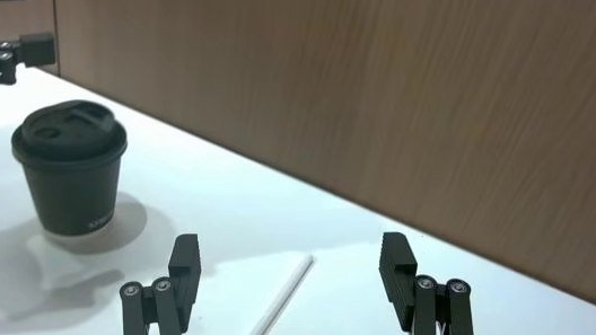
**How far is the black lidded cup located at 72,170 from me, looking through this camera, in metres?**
Maybe 0.340 metres.

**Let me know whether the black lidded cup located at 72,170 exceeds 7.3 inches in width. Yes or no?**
no

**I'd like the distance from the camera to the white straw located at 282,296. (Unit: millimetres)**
381 millimetres or so.

